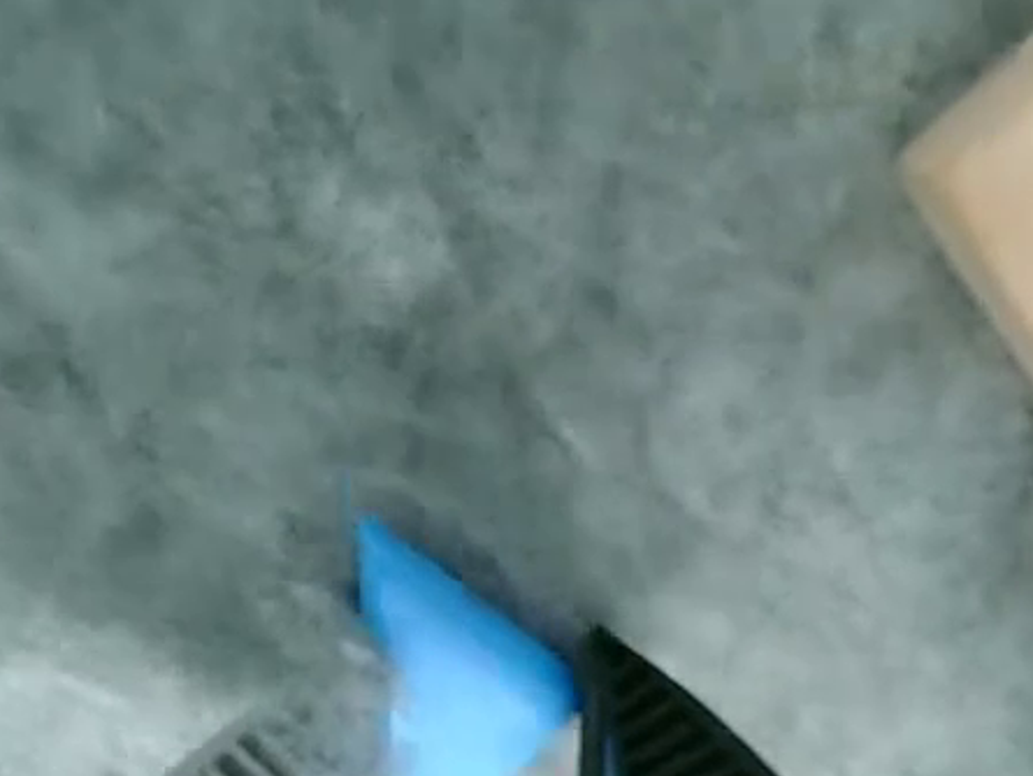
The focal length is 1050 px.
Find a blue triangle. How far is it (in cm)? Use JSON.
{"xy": [453, 684], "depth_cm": 10.3}
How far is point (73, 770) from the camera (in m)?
0.114
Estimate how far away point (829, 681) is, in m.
0.122
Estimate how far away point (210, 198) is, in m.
0.088
